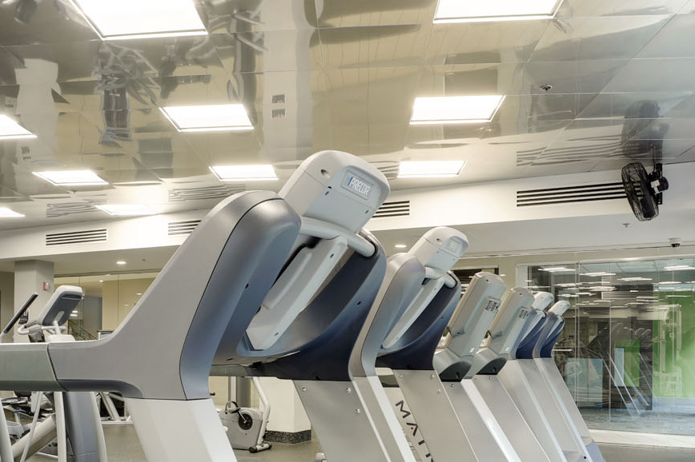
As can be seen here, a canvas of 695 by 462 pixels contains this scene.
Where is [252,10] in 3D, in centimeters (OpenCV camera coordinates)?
(-50, -111, 426)

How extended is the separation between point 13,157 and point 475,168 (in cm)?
430

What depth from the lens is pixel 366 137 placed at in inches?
266

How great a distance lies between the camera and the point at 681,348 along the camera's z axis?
992 centimetres

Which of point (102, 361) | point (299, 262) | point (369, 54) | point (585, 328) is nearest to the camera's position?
point (102, 361)

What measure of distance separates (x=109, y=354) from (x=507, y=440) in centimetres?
378

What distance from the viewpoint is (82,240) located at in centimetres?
1035

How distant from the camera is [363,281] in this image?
179 centimetres

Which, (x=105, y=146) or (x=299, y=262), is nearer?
(x=299, y=262)

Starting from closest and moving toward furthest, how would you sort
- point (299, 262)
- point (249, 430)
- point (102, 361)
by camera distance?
point (102, 361), point (299, 262), point (249, 430)

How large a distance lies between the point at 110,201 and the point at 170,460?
26.9 ft

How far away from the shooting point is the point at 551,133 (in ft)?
22.4

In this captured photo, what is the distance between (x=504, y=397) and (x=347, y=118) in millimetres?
2346

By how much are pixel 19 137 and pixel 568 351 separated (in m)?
7.34

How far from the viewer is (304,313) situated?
1.86m

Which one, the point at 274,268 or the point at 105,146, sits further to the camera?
the point at 105,146

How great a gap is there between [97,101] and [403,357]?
144 inches

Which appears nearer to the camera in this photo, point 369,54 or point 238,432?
point 369,54

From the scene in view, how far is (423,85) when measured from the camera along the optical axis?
18.3 ft

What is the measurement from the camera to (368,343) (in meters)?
2.10

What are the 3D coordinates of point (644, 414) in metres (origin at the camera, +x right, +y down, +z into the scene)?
(3.64, 2.32, 10.26)

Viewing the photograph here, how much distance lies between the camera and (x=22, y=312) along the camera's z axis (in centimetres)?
653

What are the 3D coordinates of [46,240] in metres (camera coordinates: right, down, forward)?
(-4.08, 0.13, 10.51)
